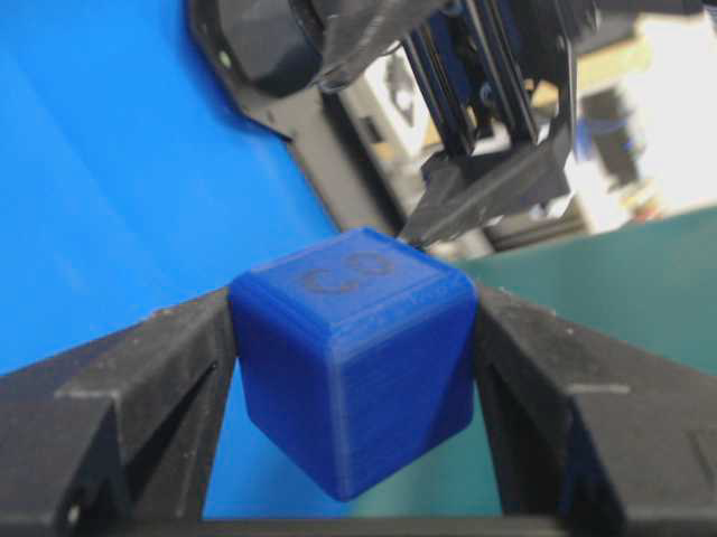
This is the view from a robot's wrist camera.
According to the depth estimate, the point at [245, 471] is 56.9 cm from the camera.
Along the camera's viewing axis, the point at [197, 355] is 12.3 cm out.
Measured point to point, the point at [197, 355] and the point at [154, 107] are 49.7 cm apart.
